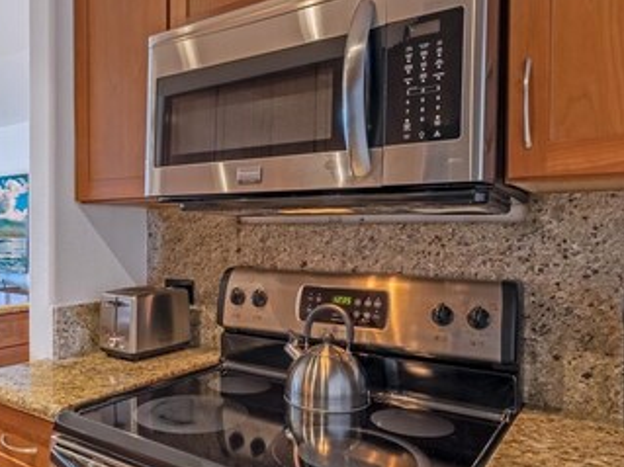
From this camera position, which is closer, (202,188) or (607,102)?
(607,102)

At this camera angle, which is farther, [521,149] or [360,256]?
[360,256]

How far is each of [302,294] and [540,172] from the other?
65 cm

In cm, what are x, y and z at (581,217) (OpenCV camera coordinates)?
(54, -3, 128)

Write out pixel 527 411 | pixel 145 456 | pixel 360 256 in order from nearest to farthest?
1. pixel 145 456
2. pixel 527 411
3. pixel 360 256

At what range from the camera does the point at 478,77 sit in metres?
1.01

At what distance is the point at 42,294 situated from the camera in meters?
1.55

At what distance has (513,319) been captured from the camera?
1236 mm

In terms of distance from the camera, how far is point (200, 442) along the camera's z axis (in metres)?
1.01

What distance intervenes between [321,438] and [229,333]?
0.56 m

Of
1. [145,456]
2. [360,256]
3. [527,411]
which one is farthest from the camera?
[360,256]

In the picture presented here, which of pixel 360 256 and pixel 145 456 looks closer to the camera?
pixel 145 456

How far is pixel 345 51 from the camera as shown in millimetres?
1106

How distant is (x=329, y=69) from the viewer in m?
1.14

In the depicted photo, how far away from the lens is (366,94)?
1.08 meters

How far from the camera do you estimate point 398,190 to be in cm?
110

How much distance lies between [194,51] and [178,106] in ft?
0.43

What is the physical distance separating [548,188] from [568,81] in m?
0.24

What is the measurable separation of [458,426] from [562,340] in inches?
11.6

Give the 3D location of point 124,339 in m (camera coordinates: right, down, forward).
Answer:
(-0.53, 0.30, 1.52)

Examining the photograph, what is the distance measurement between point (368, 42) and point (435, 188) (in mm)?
294

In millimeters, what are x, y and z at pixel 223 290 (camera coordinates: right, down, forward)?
(-253, 160, 1578)

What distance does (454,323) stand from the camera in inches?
50.3
